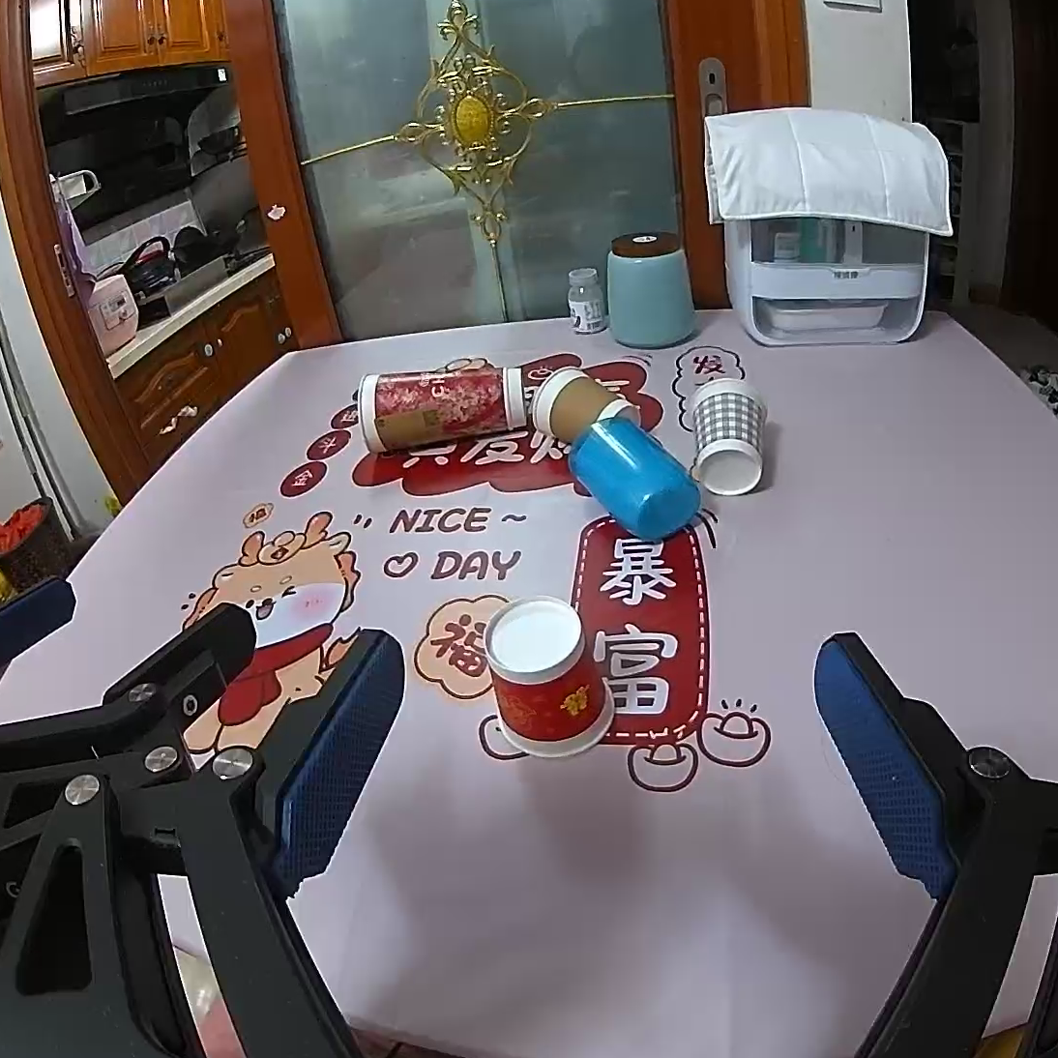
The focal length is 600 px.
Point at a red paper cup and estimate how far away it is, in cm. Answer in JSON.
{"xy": [547, 685], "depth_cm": 29.1}
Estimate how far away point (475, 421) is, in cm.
58.8
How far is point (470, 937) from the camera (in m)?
0.23
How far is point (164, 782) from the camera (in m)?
0.07
